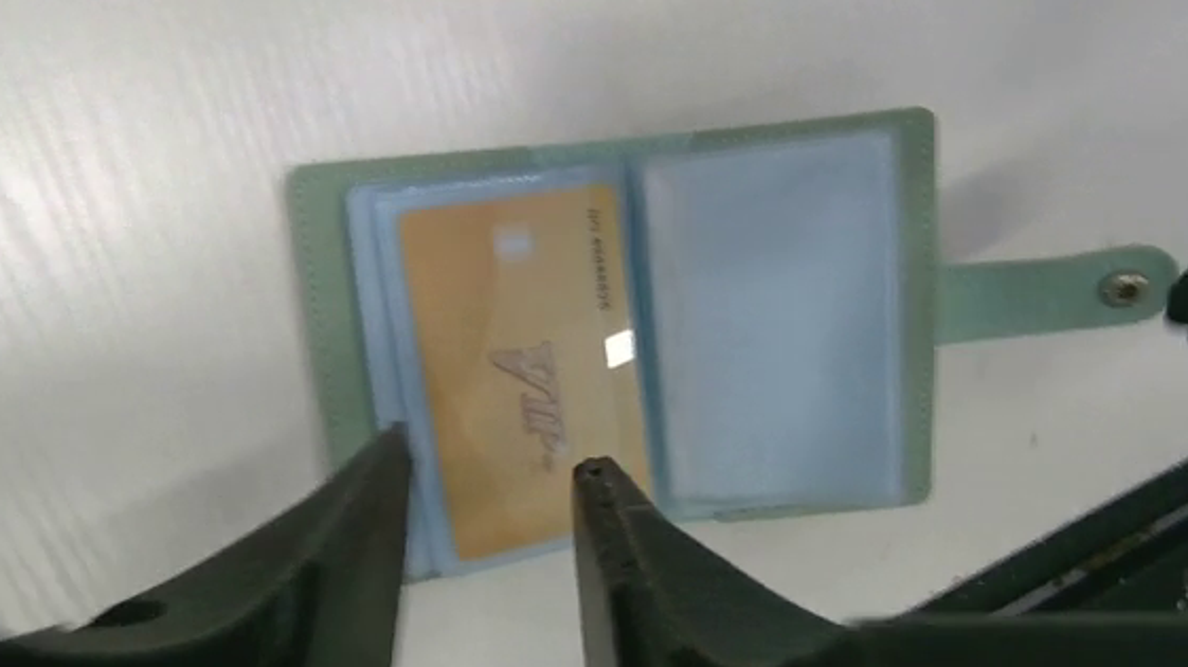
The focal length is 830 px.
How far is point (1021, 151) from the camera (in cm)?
25.4
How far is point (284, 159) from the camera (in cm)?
19.1
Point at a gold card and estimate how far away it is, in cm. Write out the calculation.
Pixel: (519, 299)
Endpoints: (507, 200), (561, 537)
Size in pixels = √((561 − 507)² + (537 − 200)²) = 341 px
Actual size ≈ 8.6 cm
Distance = focal length × actual size ÷ size in pixels = 830 × 8.6 ÷ 341 = 20.9 cm
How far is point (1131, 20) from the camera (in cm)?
25.9
